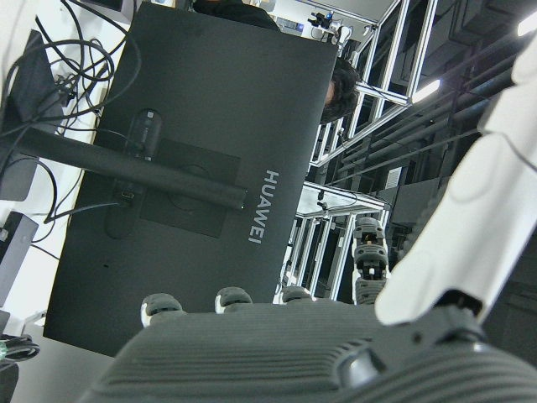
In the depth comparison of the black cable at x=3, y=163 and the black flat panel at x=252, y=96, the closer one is the black cable.
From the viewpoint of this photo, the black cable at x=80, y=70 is 21.5 in away.
